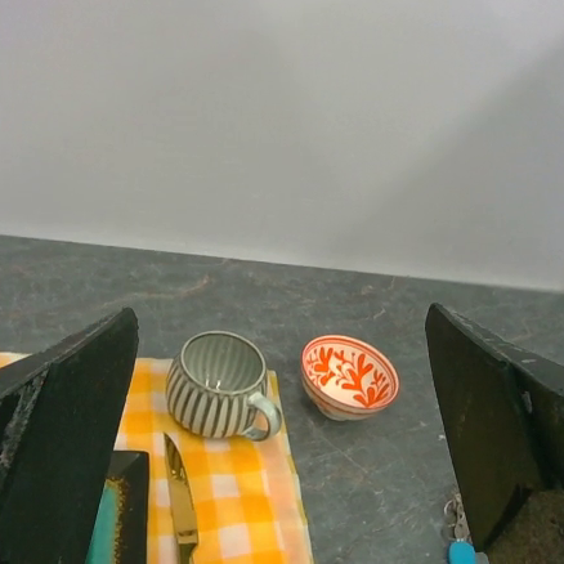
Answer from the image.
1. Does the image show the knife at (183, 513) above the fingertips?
no
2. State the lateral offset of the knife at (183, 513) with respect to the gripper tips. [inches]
left by 3.5 in
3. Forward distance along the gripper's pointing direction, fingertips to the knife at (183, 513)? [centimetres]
about 2.6 cm
